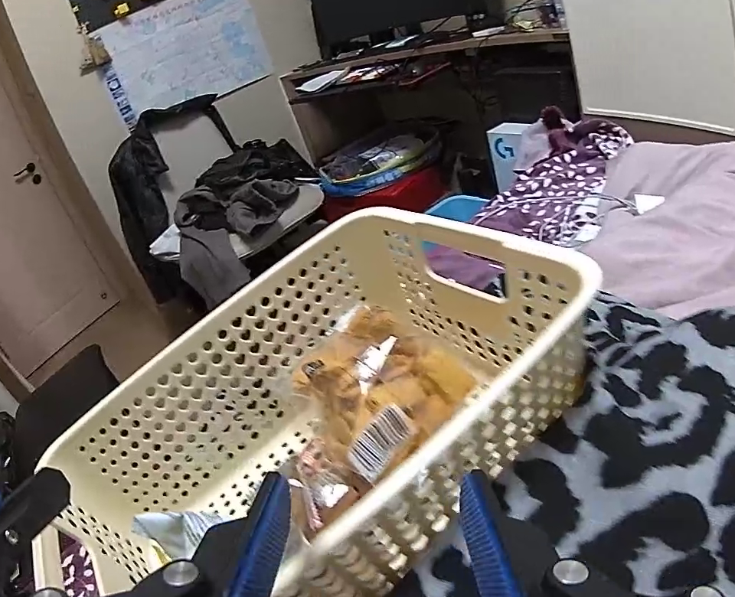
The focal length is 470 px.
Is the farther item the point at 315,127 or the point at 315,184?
the point at 315,127

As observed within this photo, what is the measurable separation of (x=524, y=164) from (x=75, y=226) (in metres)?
2.38

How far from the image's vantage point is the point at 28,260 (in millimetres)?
2197

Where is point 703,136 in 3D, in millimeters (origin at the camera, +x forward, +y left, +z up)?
(891, -812, 431)

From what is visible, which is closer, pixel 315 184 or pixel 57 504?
pixel 57 504

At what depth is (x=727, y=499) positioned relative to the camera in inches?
5.15

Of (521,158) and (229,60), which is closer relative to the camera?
(521,158)

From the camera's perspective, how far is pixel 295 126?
223.0 centimetres

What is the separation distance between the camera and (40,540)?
173 mm

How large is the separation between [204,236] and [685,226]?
4.038 ft

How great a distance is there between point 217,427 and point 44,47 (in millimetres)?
1979

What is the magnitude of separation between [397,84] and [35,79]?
143.7cm

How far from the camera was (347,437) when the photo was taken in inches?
9.26

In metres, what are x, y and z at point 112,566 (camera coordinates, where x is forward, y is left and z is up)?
(0.212, 0.151, -0.150)

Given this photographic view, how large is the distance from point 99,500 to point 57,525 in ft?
0.20

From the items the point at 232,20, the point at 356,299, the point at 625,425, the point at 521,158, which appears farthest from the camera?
the point at 232,20

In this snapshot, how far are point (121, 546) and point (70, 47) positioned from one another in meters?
2.02

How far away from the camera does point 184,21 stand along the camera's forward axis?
1.73 metres

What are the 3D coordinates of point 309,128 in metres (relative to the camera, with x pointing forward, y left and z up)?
(2.253, 0.288, 0.862)

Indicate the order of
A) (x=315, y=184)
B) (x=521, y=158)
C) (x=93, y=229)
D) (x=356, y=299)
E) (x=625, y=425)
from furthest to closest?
(x=93, y=229) > (x=315, y=184) > (x=521, y=158) > (x=356, y=299) > (x=625, y=425)

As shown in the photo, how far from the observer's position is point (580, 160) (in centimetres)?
105.7

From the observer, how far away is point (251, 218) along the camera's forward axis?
1.34 meters

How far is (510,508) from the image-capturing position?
16.6 cm
